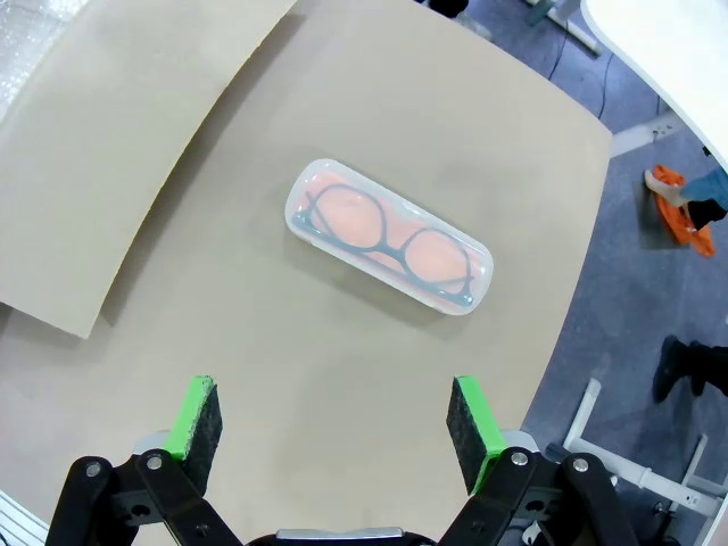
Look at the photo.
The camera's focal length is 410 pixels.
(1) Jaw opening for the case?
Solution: 6.1 cm
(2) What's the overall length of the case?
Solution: 16.1 cm
